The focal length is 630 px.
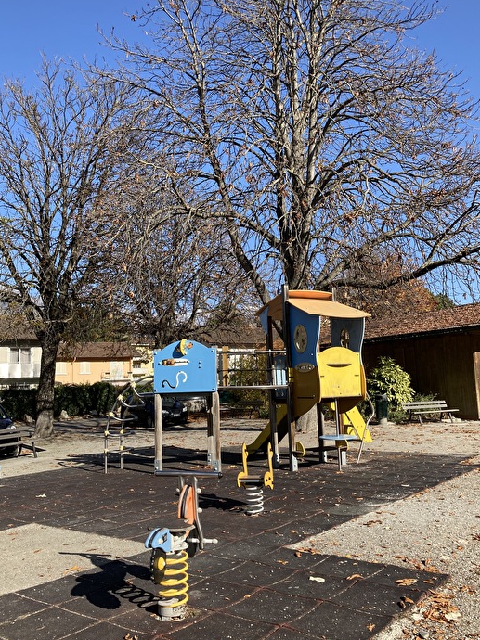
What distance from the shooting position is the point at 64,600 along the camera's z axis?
18.3ft

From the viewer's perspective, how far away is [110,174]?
20065 mm

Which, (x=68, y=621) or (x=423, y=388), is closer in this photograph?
(x=68, y=621)

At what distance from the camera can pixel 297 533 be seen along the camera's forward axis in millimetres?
7671

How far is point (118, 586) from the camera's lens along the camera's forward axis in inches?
231

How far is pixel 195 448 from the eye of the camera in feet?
57.8

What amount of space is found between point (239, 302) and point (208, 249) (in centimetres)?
844

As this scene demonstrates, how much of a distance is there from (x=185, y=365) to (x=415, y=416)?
44.3ft

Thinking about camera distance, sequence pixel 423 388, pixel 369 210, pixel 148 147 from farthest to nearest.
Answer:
pixel 423 388, pixel 148 147, pixel 369 210

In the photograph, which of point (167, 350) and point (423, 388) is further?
point (423, 388)

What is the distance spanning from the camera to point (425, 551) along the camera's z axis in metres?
6.78

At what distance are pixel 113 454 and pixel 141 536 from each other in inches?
386

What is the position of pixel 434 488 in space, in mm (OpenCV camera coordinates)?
(3150, 2734, 10336)

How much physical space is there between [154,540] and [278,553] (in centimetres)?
214

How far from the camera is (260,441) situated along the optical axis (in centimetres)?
1424

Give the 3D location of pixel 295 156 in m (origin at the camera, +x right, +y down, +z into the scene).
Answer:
(1.51, -4.46, 17.10)

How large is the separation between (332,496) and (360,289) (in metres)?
9.23

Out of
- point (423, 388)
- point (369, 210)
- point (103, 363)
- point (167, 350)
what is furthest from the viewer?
point (103, 363)

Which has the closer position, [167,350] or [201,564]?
[201,564]

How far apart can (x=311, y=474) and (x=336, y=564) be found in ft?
19.0

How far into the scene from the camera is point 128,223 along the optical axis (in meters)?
14.9

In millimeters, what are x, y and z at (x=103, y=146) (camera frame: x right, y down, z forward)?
(-4226, -5391, 19455)

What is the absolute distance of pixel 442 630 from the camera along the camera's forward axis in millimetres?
4690
